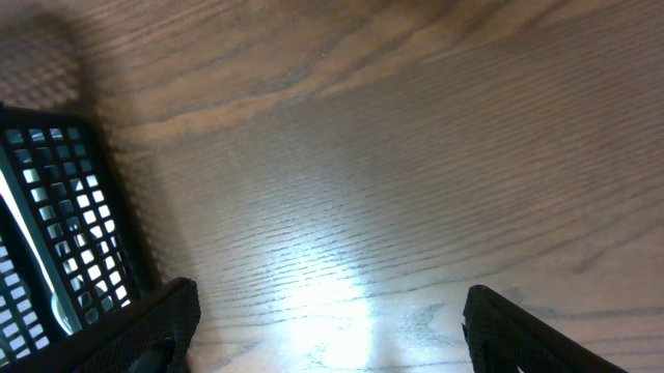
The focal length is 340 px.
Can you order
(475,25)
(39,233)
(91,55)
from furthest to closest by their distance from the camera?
1. (91,55)
2. (475,25)
3. (39,233)

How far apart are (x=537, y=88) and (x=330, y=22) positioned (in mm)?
148

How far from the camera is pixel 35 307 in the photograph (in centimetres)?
28.7

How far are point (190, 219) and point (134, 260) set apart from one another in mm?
57

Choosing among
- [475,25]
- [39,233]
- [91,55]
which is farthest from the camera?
[91,55]

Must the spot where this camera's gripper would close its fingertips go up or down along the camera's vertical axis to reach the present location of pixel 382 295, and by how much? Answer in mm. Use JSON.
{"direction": "down", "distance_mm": 54}

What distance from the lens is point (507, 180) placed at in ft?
0.79

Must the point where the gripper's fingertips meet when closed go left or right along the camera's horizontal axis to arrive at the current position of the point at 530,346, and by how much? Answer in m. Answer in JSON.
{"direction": "right", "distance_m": 0.040}

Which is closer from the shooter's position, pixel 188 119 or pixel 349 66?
pixel 349 66

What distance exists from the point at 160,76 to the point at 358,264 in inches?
8.27

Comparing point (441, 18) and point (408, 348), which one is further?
point (408, 348)

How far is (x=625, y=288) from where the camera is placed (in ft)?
0.81

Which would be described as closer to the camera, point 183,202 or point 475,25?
point 475,25

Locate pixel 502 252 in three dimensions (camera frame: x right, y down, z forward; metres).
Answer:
(0.130, 0.051, 0.251)

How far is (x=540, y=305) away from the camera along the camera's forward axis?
257mm

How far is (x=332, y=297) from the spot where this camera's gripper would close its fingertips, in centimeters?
19.0

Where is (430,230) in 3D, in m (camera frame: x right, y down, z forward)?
(0.076, 0.034, 0.254)

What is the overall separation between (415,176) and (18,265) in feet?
1.10

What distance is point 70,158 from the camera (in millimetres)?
234

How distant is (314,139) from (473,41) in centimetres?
12.6

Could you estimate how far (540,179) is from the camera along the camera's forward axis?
0.24 m

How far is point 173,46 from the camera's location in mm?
247

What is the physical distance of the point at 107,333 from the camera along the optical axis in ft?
0.21

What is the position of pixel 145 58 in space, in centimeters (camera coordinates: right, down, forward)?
(-13.8, -9.5, 25.1)

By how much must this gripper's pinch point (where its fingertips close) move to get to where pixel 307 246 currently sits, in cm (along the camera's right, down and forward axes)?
(-1.7, 1.4, 17.4)

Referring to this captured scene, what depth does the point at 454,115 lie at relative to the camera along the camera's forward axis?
0.23 meters

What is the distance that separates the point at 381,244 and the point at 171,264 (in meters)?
0.18
